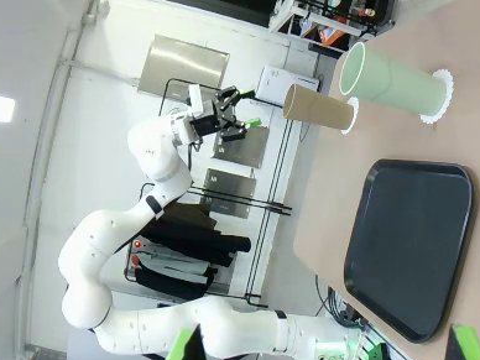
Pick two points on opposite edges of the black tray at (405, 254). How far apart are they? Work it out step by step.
Real size: about 26.5 cm
Opposite edges: (388, 322), (428, 162)
Size in the image = sqrt((428 - 388)^2 + (322 - 162)^2) = 165 px
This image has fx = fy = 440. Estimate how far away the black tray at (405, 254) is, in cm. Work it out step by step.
Distance from the camera = focal length * real size / size in the image = 440 * 26.5 / 165 = 70.7 cm
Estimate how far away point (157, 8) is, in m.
4.178
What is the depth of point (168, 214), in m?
4.152
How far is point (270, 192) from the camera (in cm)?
470.1
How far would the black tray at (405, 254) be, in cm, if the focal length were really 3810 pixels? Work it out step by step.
Distance from the camera = focal length * real size / size in the image = 3810 * 26.5 / 165 = 611.9 cm
